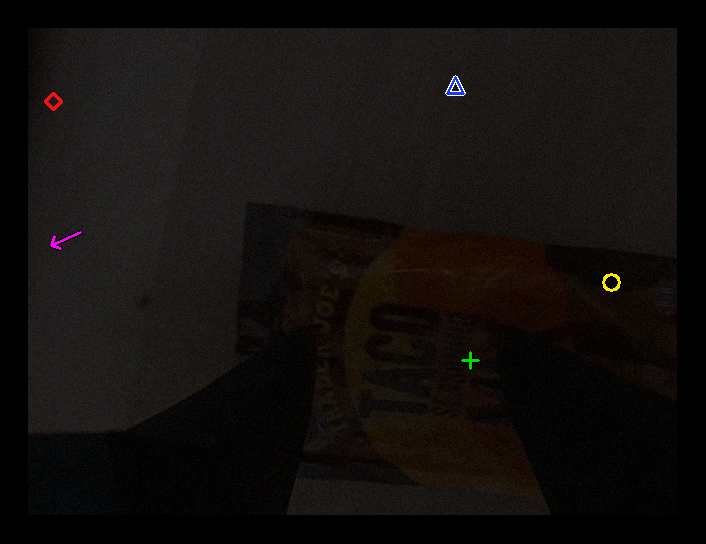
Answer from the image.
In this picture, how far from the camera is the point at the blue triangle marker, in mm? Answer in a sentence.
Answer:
It's about 117 millimetres away.
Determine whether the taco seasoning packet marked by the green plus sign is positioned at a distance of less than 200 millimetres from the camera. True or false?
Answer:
true
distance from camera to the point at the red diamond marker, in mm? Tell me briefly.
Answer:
Estimated at 116 millimetres.
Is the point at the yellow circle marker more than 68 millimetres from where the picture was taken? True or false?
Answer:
true
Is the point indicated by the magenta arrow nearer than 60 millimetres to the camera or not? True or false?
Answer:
false
